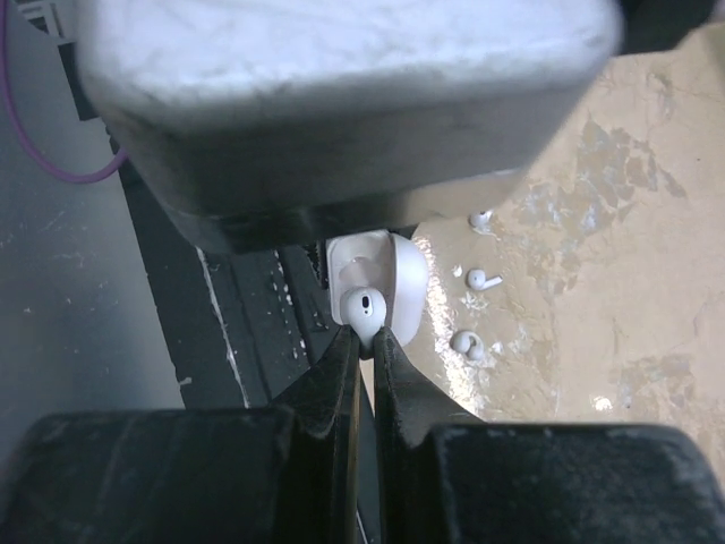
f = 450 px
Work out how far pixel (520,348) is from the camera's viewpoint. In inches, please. 15.8 in or so.
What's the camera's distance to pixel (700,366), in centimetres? Depth: 41.2 cm.
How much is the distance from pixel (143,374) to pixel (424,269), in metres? That's roughly 0.310 m.
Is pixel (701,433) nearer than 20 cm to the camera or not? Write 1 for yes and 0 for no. 0
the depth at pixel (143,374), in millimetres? About 372 mm from the camera.
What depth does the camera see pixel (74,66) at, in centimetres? 36.9 cm from the camera.
